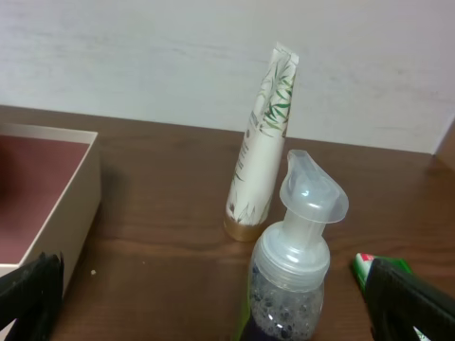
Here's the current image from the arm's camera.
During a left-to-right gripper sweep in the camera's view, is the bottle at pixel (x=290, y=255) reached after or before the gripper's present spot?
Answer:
after
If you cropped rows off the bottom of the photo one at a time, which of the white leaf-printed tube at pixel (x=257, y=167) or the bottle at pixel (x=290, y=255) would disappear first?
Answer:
the bottle
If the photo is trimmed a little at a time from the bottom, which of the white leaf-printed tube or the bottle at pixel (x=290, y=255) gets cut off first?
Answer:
the bottle
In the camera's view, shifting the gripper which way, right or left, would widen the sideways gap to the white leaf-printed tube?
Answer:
left
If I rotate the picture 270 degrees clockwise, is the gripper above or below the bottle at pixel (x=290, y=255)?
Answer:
below
